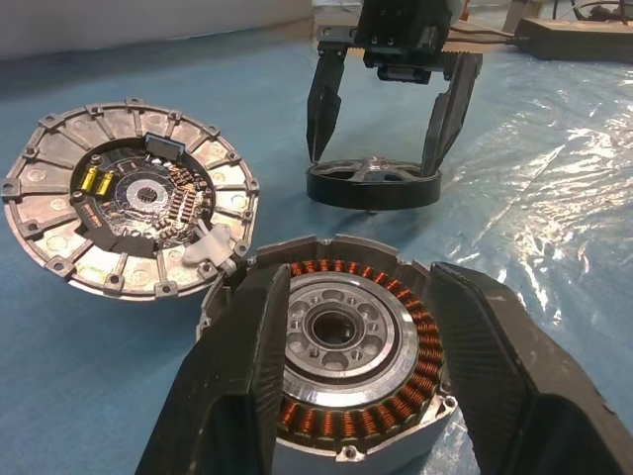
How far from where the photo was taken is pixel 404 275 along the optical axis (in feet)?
0.52

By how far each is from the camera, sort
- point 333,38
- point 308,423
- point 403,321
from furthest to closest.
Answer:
point 333,38 → point 403,321 → point 308,423

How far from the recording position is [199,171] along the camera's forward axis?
0.17 meters

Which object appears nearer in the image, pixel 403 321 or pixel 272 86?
pixel 403 321

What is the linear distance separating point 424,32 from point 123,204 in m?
0.19

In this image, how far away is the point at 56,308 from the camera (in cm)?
17.6

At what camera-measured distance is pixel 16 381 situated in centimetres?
14.8

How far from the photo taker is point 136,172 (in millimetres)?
159

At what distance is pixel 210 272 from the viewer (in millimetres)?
144

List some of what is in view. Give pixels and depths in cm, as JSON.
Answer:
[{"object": "copper windings", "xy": [400, 405], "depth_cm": 11.6}]

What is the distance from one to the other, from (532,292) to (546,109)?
1.097 ft

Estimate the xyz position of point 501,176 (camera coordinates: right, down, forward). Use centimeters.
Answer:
(14.2, -5.0, 29.7)

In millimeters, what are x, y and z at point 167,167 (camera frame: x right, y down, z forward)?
(-65, -32, 167)

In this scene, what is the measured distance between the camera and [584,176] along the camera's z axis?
305mm

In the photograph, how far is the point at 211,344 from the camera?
0.230 feet

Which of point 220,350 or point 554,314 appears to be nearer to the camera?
point 220,350

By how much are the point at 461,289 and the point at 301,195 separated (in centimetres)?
18.9

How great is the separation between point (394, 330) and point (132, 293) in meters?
0.09
